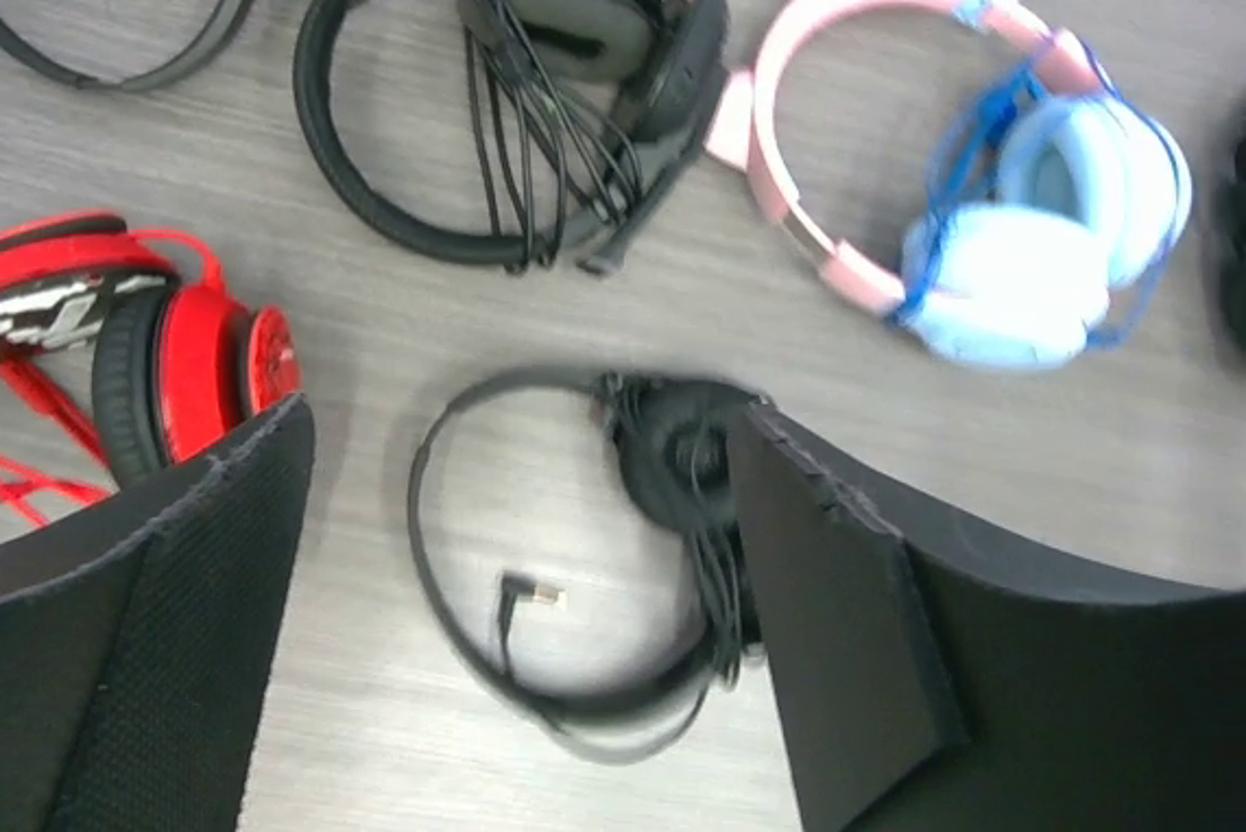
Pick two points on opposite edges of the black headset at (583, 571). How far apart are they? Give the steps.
Physical span ≈ 16.5 cm
Edges: (577, 753), (591, 369)
Span in pixels = √((591 - 577)² + (753 - 369)²) = 384 px
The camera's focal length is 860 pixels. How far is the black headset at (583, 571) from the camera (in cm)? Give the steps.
Depth = focal length · physical span / span in pixels = 860 · 16.5 / 384 = 37.0 cm
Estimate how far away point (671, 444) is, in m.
0.357
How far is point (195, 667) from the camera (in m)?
0.096
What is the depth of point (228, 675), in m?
0.107
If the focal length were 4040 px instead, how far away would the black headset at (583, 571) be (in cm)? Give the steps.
Depth = focal length · physical span / span in pixels = 4040 · 16.5 / 384 = 173.6 cm
